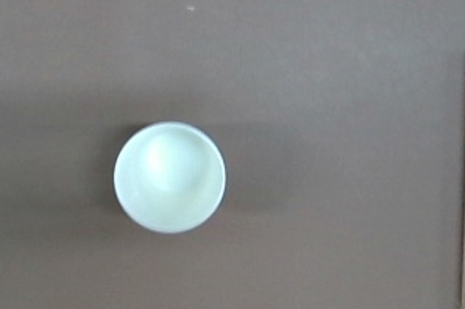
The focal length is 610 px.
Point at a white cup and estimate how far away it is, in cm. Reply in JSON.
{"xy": [170, 167], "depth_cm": 45.7}
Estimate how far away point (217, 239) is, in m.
0.502
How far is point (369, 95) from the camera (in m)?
0.491
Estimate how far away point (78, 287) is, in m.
0.506
